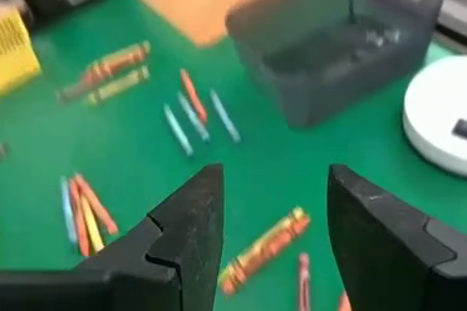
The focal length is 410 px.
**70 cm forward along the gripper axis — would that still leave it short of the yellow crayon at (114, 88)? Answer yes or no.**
No

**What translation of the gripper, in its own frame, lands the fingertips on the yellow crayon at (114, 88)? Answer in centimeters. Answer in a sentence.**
Using the gripper's own axes, the move from the fingertips to the yellow crayon at (114, 88) is 15.5 cm left, 7.5 cm down and 33.8 cm forward.

